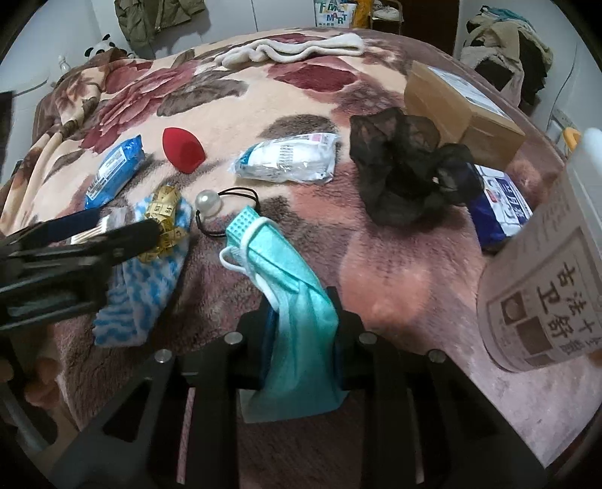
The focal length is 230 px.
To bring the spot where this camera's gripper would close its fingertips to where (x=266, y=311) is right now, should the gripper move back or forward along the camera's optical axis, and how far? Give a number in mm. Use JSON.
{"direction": "back", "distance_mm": 38}

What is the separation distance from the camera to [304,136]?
0.636 feet

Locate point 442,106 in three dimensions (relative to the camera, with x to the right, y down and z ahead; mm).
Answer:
(157, -144, 183)

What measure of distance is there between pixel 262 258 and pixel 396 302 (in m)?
0.090

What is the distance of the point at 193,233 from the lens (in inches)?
7.41

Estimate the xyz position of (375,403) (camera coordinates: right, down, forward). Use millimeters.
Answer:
(21, 43, 47)

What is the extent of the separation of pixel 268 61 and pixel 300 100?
0.284 metres

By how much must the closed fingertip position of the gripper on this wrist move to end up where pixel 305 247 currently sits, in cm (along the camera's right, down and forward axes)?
(0.5, -3.1, 3.2)

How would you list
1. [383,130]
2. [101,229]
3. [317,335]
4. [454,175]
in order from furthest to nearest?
[101,229] → [383,130] → [454,175] → [317,335]

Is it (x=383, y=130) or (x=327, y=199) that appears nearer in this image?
(x=383, y=130)

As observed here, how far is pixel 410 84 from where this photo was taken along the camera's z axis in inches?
9.85

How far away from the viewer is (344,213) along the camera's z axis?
16.9cm

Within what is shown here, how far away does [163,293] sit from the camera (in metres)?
0.150

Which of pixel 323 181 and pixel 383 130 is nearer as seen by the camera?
pixel 383 130

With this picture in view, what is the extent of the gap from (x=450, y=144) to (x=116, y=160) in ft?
1.069

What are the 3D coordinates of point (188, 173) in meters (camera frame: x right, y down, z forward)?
(-0.117, -0.071, 0.223)

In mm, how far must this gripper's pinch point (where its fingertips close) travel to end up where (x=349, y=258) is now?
47

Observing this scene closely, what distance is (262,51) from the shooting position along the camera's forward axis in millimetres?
391

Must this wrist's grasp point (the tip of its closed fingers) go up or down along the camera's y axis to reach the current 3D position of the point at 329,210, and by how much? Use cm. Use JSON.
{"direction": "up", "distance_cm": 5.8}

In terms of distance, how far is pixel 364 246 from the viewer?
15.4cm

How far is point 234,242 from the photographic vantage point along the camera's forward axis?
0.099m

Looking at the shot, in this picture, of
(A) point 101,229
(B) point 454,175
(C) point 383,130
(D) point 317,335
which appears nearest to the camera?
(D) point 317,335

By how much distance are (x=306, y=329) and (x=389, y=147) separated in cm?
13.1

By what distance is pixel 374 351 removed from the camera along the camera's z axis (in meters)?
0.068

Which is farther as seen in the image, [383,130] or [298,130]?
[298,130]

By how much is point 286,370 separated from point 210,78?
580 mm

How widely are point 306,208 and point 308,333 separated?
11.5 centimetres
